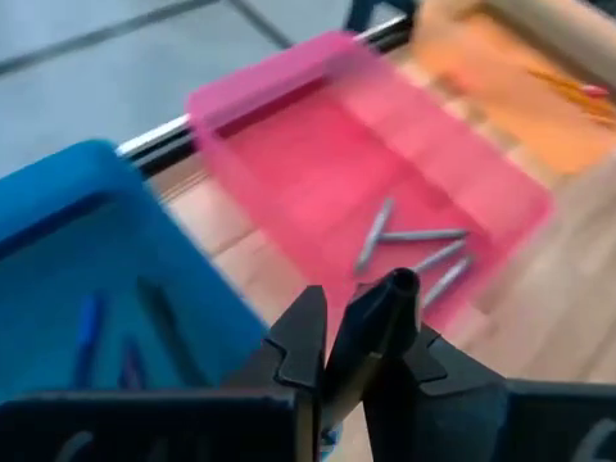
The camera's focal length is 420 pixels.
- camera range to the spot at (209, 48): 1.79 m.
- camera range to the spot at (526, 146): 0.46 m.
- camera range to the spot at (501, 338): 0.34 m.
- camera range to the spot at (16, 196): 0.29 m.
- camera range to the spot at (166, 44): 1.76 m.
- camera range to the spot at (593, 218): 0.42 m.
